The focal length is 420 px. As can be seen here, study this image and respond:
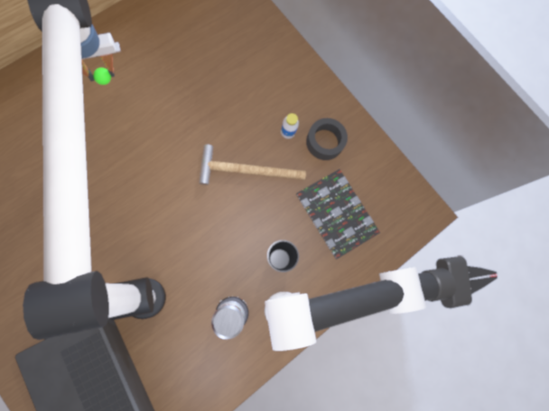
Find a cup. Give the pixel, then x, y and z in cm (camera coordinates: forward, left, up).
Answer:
[283, 256], at (113.3, -2.3, -13.8)

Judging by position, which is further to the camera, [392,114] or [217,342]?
[392,114]

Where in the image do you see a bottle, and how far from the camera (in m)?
(290, 126), 1.141 m

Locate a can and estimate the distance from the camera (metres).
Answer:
(227, 322), 0.679 metres

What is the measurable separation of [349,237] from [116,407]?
0.723 metres

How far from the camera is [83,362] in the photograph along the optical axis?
1.024 m

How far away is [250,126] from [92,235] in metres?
0.525

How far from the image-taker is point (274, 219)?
3.795 ft

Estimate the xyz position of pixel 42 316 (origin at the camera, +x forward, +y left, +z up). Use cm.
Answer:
(53.6, 29.7, -14.3)

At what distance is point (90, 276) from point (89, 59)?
0.875m

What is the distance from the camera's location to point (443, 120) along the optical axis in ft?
3.751

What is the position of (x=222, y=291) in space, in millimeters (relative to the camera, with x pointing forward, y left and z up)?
(1102, 136, -227)

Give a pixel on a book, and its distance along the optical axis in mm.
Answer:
[338, 214], 1163 mm

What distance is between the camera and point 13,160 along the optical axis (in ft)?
3.696

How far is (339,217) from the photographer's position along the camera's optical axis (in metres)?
1.161

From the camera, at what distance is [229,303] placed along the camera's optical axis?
946 millimetres

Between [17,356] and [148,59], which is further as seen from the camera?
[148,59]

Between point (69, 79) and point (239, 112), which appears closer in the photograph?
point (69, 79)

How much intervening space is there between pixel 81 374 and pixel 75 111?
2.228ft

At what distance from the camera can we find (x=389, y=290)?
78.6cm

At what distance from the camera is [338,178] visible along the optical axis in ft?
3.889
